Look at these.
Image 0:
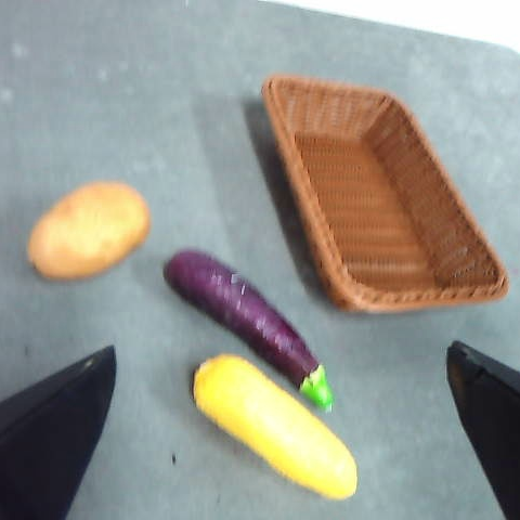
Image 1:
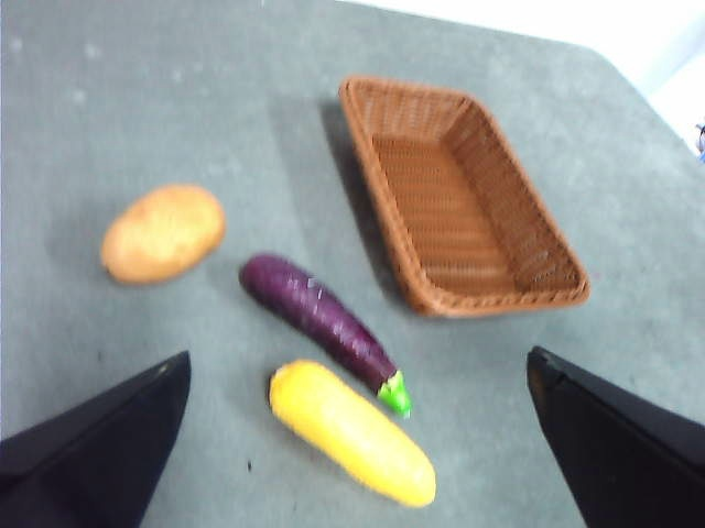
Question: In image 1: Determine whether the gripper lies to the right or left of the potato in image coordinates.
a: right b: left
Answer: a: right

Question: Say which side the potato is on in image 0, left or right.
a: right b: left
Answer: b: left

